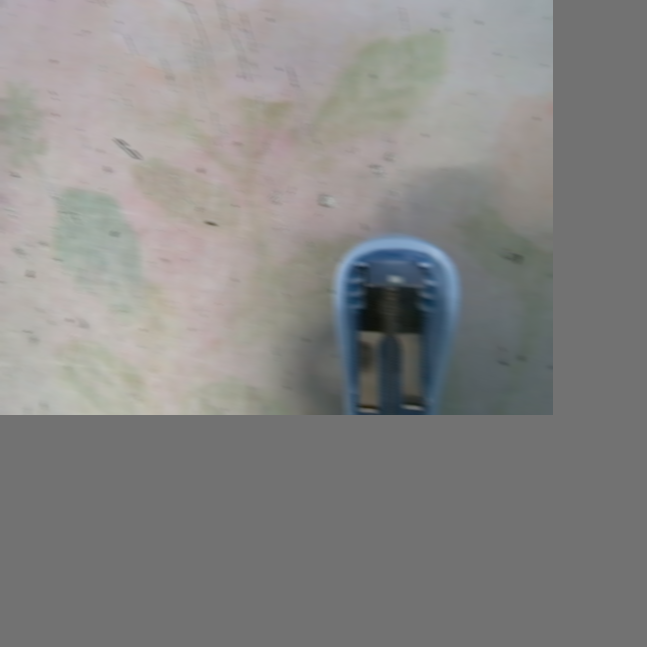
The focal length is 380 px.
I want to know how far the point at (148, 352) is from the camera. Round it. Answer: 13 cm.
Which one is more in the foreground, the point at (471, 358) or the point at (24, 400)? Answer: The point at (471, 358).
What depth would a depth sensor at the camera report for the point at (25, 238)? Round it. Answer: 15 cm.
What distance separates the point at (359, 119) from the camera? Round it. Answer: 13 cm.
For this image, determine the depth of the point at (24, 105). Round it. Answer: 16 cm.
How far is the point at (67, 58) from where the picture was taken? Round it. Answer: 16 cm.
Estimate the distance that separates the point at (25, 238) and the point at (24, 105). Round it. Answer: 5 cm.
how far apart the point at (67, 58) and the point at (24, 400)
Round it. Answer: 13 cm.
